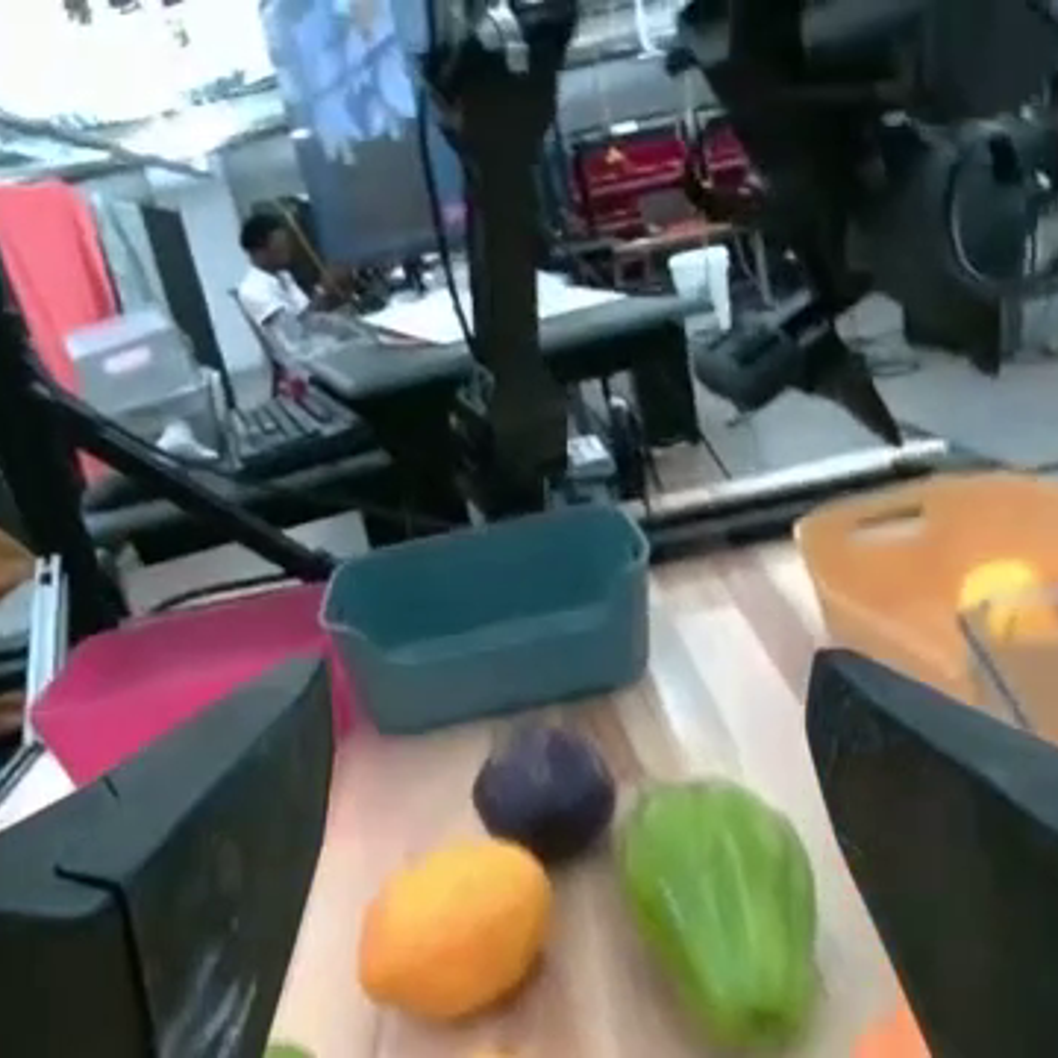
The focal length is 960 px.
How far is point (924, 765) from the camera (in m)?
0.08
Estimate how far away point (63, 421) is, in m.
0.71
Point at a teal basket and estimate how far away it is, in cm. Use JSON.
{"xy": [483, 618], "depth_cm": 69.0}
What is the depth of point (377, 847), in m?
0.48
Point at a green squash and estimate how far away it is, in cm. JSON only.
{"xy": [712, 853], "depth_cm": 34.7}
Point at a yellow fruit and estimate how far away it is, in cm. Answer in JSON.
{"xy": [456, 924], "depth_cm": 34.8}
